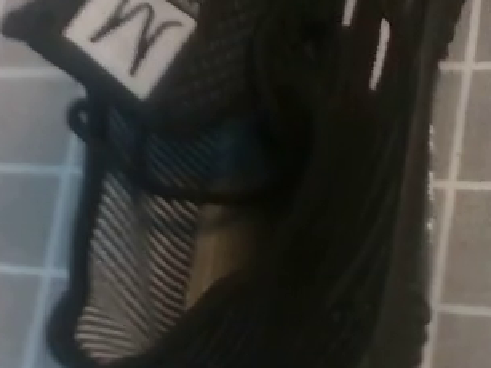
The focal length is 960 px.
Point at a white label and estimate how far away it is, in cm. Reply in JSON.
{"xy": [130, 28], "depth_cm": 25.9}
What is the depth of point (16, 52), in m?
0.38
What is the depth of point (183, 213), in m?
0.29
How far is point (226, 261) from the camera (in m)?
0.29
